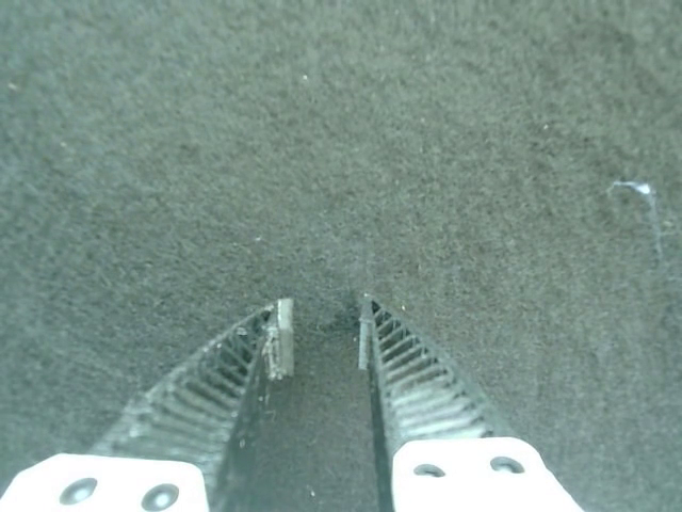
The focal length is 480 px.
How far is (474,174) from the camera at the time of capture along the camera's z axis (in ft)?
0.498

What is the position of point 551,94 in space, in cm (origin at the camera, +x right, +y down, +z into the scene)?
(6.9, -4.8, 15.1)

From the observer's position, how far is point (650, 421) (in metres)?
0.161

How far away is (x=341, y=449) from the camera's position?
5.82 inches

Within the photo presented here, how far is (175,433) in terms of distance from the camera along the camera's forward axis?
0.083 metres

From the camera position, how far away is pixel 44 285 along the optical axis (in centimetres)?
14.5

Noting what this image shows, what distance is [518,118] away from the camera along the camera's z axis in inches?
5.96

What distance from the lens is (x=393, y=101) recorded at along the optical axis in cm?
14.8

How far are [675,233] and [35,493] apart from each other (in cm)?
18.0

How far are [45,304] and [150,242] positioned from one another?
36 mm

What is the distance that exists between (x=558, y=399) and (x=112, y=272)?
0.147 m

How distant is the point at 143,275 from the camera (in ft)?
0.479

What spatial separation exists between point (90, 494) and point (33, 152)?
0.107 metres

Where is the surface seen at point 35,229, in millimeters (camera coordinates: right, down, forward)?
(-86, -6, 143)

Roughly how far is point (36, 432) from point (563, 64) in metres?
0.196

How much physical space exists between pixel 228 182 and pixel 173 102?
28 mm

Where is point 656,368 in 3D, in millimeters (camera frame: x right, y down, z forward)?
(108, 39, 160)

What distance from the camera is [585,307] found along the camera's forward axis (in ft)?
0.514
